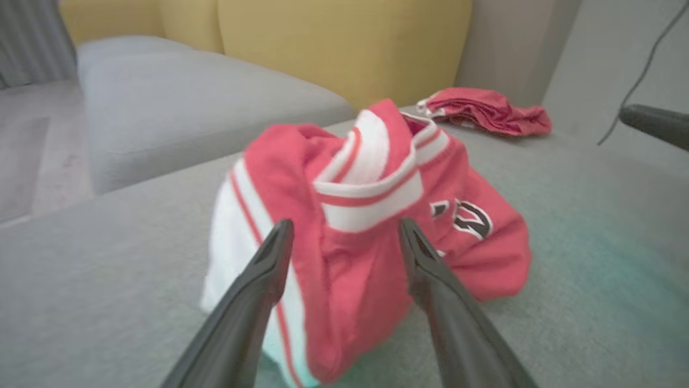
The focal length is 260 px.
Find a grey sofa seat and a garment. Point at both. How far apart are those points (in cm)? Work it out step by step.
Grey sofa seat: pixel (104, 262), depth: about 16.2 cm
Garment: pixel (343, 290), depth: about 9.3 cm
Offset in the image plane: about 15.3 cm
Depth offset = 16.2 - 9.3 = 6.9 cm
Straight-line distance = sqrt(offset in the image plane^2 + depth offset^2) = sqrt(15.3^2 + 6.9^2) = 16.8 cm
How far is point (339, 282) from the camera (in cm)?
9.4
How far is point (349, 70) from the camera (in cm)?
69.0
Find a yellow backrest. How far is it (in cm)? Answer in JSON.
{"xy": [374, 49], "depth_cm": 61.6}
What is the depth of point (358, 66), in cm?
66.4
